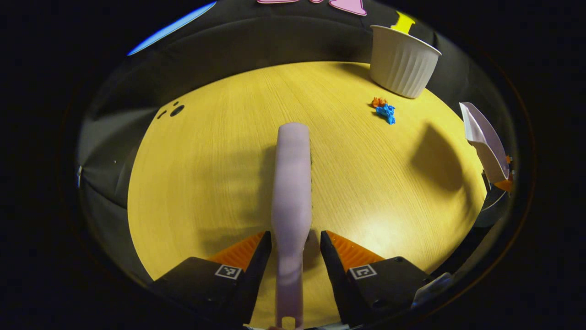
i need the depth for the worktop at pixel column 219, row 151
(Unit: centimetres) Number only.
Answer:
19.0
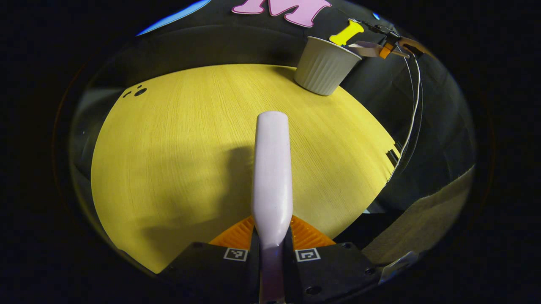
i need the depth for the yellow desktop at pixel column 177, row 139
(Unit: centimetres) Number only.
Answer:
22.2
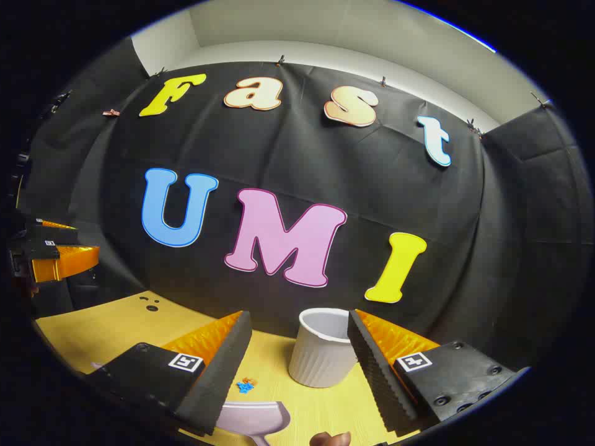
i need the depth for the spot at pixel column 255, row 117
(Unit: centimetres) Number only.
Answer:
54.6
